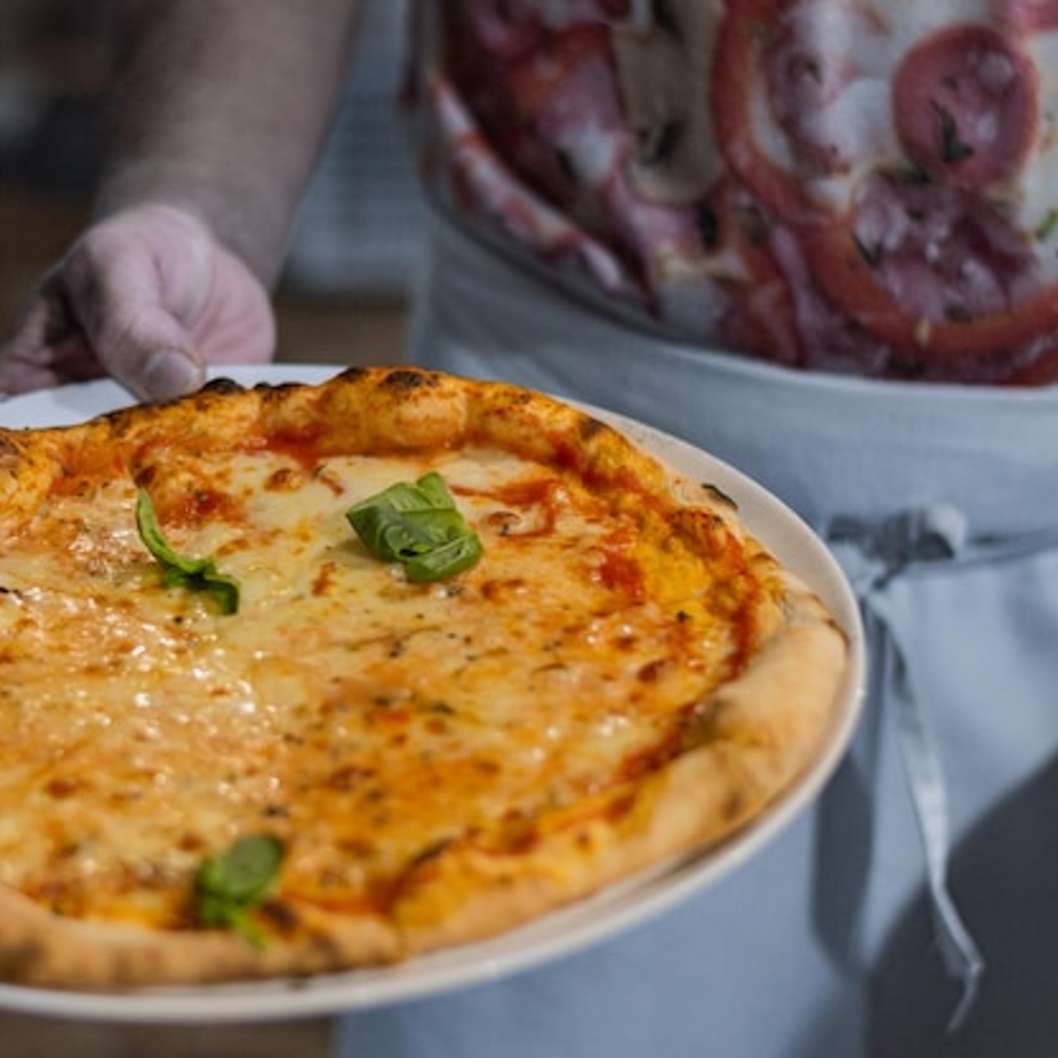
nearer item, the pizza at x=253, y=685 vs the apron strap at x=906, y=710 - the pizza
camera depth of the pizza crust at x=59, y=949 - 70 cm
